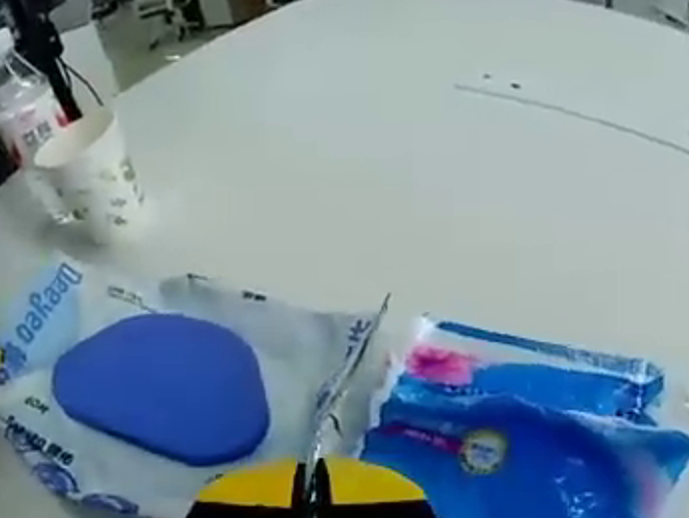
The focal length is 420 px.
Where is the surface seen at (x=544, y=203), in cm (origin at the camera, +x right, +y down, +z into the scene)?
(12.9, -3.6, 25.0)

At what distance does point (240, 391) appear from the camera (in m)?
0.17

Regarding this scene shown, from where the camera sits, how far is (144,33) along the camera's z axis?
373.0cm

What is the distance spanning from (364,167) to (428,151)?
5.1cm

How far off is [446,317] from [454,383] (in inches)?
1.78

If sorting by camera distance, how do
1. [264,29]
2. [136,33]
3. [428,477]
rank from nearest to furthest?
[428,477] → [264,29] → [136,33]

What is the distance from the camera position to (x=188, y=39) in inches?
143.89

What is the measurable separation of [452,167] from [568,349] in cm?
15.5

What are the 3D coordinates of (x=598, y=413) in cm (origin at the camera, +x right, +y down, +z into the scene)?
(10.1, 5.8, 13.6)

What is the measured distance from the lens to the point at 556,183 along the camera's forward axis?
0.26 m

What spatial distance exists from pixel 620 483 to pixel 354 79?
0.41 meters

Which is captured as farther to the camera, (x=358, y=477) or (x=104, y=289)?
(x=104, y=289)

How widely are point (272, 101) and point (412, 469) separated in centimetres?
36.4

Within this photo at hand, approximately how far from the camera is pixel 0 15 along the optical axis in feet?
1.09

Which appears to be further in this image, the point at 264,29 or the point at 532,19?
the point at 264,29

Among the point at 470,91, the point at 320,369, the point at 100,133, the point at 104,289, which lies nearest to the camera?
the point at 320,369

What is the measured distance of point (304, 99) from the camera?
0.39 m

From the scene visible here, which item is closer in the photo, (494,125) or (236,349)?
(236,349)

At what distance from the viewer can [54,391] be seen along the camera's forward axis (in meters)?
0.16

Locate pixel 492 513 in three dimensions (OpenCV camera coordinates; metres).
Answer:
(0.056, 0.091, 0.127)

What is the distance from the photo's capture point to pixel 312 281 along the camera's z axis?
22.7 cm

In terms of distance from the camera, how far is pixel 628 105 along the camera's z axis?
33.9 cm

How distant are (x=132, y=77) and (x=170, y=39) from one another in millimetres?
1035
